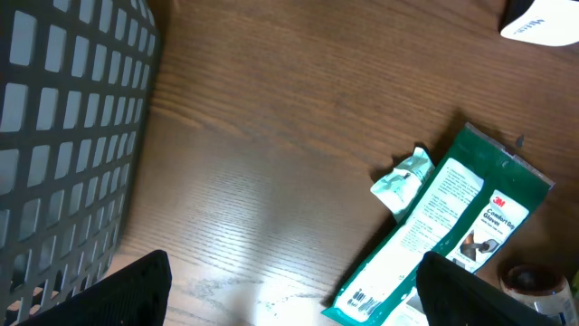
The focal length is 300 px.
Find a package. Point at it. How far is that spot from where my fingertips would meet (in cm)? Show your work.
Where the fingertips would meet: at (287, 267), depth ≈ 9.5 cm
Package: at (394, 189), depth ≈ 35.6 cm
Forward = object depth - fingertip depth = 35.6 - 9.5 = 26.1 cm
Right of the fingertips ≈ 12.8 cm
Down from the fingertips ≈ -0.2 cm
Distance = sqrt(forward^2 + right^2 + down^2) = sqrt(26.1^2 + 12.8^2 + (-0.2)^2) = 29.1 cm
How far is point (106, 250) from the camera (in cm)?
33.4
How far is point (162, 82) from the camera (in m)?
0.362
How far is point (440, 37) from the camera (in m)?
0.356
